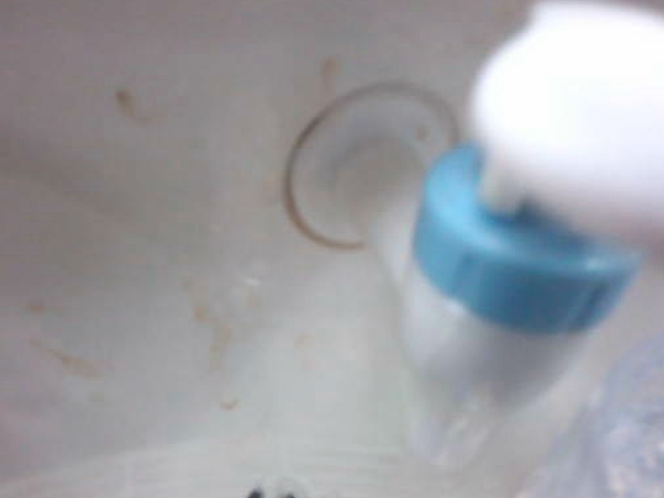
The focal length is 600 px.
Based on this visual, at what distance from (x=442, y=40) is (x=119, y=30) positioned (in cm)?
4.9

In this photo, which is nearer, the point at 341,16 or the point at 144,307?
the point at 341,16

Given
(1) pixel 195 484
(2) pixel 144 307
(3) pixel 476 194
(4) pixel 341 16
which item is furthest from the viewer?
(1) pixel 195 484

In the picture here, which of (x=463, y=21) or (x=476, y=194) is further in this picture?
(x=463, y=21)

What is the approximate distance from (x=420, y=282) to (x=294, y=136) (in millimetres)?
40

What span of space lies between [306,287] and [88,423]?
54 mm

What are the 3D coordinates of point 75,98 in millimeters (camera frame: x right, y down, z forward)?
(-35, -21, 83)

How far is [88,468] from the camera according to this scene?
0.133 metres

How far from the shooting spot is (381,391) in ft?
0.492

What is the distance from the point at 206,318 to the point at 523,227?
0.240 ft

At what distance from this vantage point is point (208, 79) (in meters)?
0.088

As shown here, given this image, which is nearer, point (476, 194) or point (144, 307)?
point (476, 194)

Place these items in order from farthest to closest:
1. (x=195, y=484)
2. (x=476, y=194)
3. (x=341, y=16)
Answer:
(x=195, y=484) → (x=341, y=16) → (x=476, y=194)

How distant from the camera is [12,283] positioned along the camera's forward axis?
0.322ft

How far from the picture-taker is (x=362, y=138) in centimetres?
10.1

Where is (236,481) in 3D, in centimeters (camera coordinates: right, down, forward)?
(-2.5, 6.0, 15.4)

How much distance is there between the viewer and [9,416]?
0.381 feet

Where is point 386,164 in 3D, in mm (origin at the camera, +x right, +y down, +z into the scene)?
(10, -15, 105)

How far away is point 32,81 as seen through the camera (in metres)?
0.080

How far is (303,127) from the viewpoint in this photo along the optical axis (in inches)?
3.84

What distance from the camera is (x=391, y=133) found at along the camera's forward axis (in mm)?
103

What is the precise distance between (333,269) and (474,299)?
0.191ft

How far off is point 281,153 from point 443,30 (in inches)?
1.26
